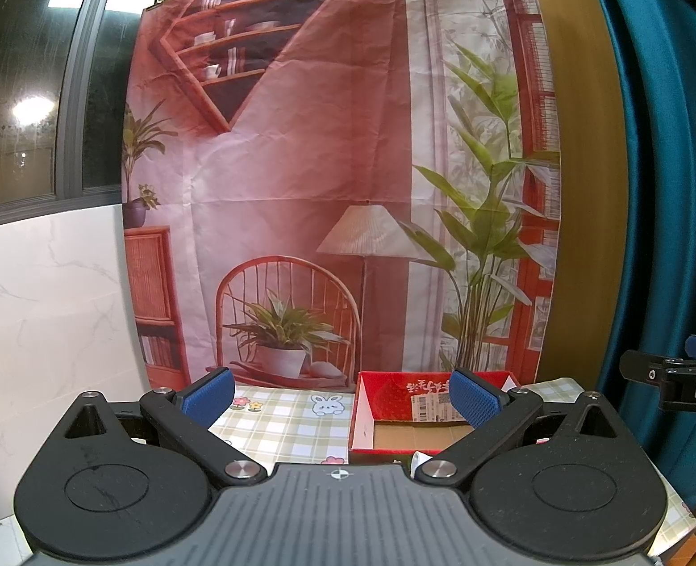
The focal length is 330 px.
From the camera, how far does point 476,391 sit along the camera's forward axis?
0.111 meters

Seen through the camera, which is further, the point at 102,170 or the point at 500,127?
the point at 102,170

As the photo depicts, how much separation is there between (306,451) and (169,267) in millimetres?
631

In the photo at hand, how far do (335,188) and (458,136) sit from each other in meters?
0.311

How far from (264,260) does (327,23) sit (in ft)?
2.060

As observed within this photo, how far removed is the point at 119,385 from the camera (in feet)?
3.288

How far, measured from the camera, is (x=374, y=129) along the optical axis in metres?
0.704

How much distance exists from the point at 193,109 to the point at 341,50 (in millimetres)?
410

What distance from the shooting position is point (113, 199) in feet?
3.385

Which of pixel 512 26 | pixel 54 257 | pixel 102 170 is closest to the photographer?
pixel 512 26

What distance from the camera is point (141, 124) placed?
75.9 cm

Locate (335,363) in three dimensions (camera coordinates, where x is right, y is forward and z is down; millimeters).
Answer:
(-34, 862, 211)

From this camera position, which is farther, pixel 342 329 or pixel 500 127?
pixel 342 329

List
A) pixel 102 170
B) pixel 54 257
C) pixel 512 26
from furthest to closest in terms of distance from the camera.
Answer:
pixel 102 170
pixel 54 257
pixel 512 26

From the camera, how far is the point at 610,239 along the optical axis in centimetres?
68.4

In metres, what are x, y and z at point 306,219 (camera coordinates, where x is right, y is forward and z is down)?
(-0.098, 0.778, -0.150)

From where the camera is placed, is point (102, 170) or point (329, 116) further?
point (102, 170)

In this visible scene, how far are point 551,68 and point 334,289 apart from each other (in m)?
0.796

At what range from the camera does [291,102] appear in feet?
2.322

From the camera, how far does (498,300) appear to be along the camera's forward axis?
29.97 inches

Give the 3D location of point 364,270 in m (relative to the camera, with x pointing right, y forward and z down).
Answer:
(0.039, 0.791, -0.029)

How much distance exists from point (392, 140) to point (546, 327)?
604 mm

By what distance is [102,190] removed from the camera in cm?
98.6
